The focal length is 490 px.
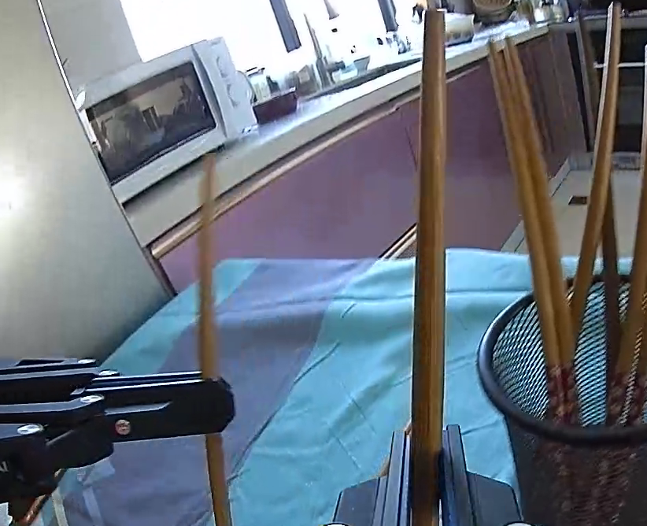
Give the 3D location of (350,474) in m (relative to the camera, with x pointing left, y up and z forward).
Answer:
(-0.012, -0.115, 0.248)

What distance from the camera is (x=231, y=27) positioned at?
5.142 feet

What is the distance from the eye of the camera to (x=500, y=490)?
3.27 inches

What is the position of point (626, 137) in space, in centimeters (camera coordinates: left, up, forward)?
(-141.0, 65.8, 194.7)

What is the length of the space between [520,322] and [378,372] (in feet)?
0.505

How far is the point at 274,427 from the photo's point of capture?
12.07 inches

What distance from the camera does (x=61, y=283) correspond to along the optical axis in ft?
1.724

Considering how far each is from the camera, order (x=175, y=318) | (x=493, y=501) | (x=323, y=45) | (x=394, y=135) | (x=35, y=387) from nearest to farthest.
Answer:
(x=493, y=501) → (x=35, y=387) → (x=175, y=318) → (x=394, y=135) → (x=323, y=45)

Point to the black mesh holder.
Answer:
(607, 420)

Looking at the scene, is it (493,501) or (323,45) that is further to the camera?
(323,45)

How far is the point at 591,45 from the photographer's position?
182.4 cm

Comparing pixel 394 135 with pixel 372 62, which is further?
pixel 372 62

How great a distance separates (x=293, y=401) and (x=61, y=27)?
4.029ft

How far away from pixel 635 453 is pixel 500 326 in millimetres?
72

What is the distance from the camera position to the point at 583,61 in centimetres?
188.6

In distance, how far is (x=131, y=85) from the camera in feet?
2.804

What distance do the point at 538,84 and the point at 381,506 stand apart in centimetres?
217.9

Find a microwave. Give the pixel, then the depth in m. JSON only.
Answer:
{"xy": [158, 116], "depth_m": 0.909}

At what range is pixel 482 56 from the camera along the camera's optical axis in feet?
4.779
